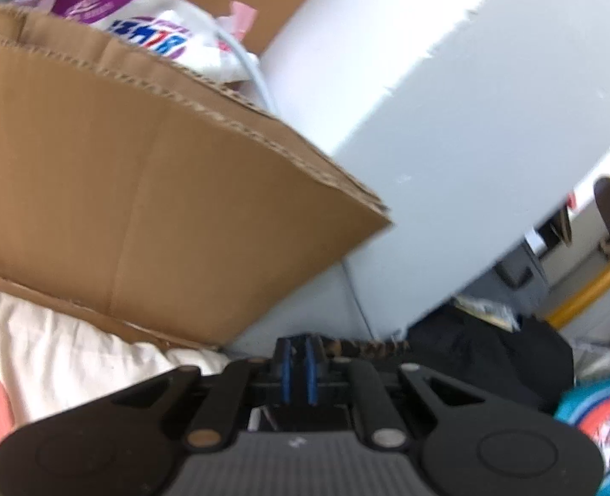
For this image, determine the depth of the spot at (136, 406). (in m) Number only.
0.070
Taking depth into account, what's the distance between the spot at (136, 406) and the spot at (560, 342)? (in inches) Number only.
25.1
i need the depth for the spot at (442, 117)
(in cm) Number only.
19.5
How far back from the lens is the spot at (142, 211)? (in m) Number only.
0.179
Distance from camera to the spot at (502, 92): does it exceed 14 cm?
Yes
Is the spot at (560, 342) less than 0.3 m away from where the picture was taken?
No
